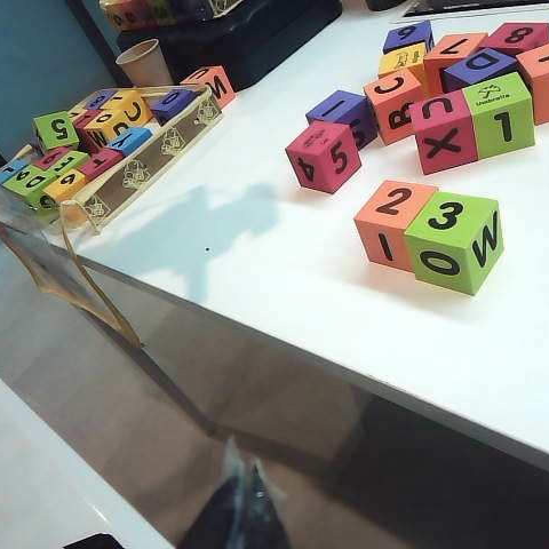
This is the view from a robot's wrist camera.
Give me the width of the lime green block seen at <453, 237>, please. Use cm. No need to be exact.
7 centimeters
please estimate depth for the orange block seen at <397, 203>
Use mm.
410 millimeters
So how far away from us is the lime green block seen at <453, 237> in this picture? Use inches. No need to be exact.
14 inches
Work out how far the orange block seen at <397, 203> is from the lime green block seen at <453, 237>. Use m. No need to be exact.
0.06 meters
